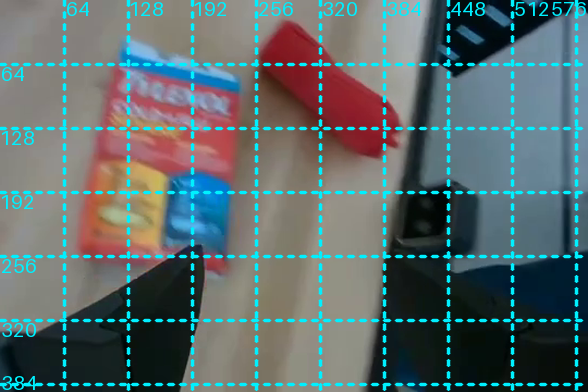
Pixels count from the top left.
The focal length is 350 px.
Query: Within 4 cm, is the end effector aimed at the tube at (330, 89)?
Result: nope
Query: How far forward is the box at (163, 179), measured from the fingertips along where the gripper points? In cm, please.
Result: 10.1
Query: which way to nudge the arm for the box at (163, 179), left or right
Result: left
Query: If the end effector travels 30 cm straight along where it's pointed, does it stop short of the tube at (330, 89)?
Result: nope
